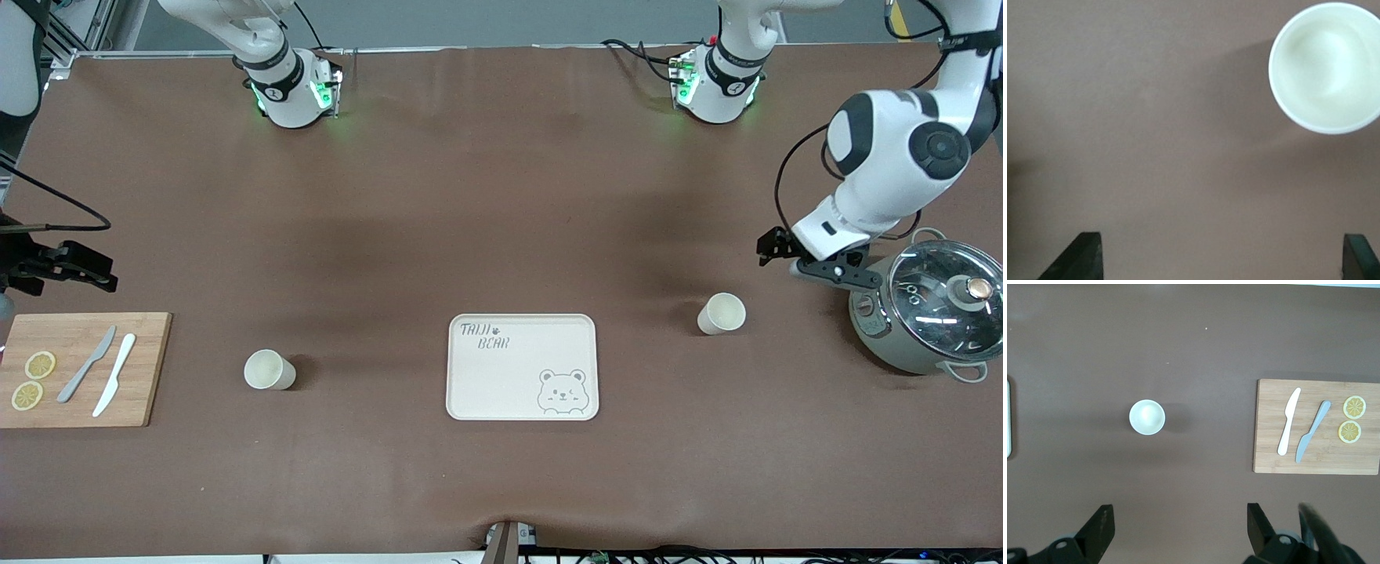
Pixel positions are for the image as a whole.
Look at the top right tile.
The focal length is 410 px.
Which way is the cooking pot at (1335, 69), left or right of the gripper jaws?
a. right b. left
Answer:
a
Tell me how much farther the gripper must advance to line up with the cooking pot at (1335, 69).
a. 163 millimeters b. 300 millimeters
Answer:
a
